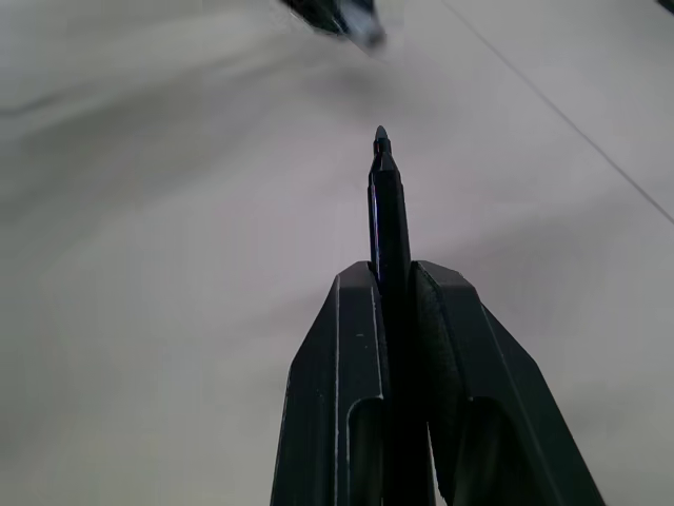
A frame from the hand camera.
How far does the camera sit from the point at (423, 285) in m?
about 0.080 metres
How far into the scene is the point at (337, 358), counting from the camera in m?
about 0.063 metres
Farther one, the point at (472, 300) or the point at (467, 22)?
the point at (467, 22)
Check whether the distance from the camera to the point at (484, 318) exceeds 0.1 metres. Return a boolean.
false
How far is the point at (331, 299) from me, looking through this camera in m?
about 0.076 metres
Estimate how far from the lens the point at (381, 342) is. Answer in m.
about 0.065 metres
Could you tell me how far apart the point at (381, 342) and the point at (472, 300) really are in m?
about 0.018 metres
